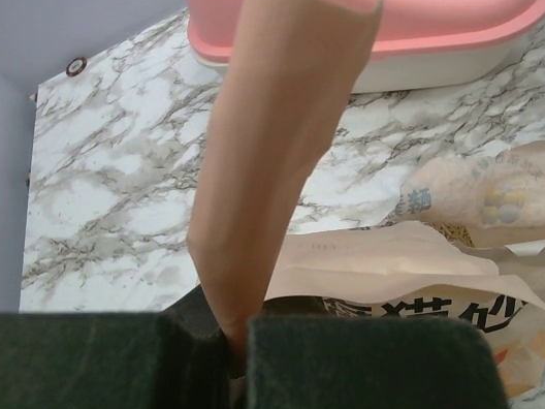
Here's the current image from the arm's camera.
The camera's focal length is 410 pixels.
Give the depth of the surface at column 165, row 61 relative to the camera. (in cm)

58.9 cm

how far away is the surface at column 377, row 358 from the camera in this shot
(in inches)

1.3 in

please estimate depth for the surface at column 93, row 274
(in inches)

18.2 in

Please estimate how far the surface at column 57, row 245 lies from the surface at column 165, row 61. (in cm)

29.6 cm

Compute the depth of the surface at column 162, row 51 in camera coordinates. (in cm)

60.3 cm

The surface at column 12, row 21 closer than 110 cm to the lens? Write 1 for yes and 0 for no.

1

